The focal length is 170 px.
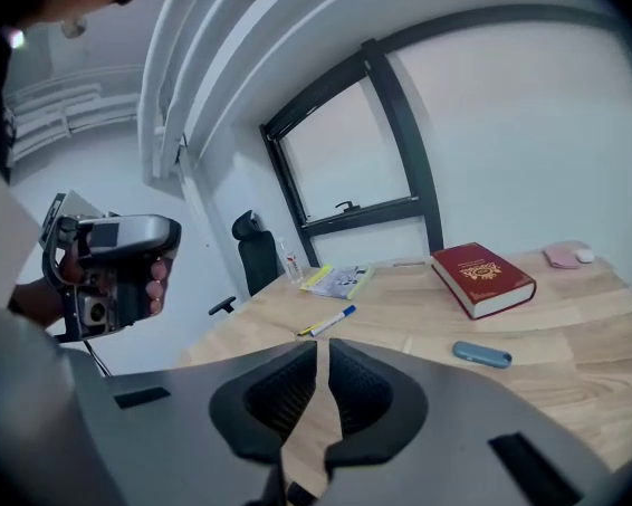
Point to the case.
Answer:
[481,355]

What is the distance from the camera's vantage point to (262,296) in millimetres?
802

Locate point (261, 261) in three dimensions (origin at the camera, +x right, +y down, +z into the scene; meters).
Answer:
(-0.376, 0.061, 1.138)

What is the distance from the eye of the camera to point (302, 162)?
3.786 feet

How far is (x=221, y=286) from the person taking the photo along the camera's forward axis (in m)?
1.577

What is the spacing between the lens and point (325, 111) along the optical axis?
0.871 m

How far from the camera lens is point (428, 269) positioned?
0.503 m

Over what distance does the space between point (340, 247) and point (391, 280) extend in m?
0.739

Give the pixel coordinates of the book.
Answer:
(481, 277)

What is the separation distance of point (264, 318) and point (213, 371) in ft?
1.912

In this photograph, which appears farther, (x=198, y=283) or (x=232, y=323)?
(x=198, y=283)

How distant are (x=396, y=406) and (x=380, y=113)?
1.099 metres

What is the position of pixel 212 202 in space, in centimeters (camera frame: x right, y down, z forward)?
(-104.4, -51.0, 152.6)

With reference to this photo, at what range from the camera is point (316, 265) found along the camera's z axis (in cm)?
144.0

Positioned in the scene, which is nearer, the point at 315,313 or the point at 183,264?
the point at 315,313

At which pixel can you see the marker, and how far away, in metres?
(334, 320), 0.439 metres

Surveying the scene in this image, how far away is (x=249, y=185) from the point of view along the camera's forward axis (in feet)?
3.511

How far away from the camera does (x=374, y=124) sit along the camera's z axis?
766 mm

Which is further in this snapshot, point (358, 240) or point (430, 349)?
point (358, 240)

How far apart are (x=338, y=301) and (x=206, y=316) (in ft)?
4.978
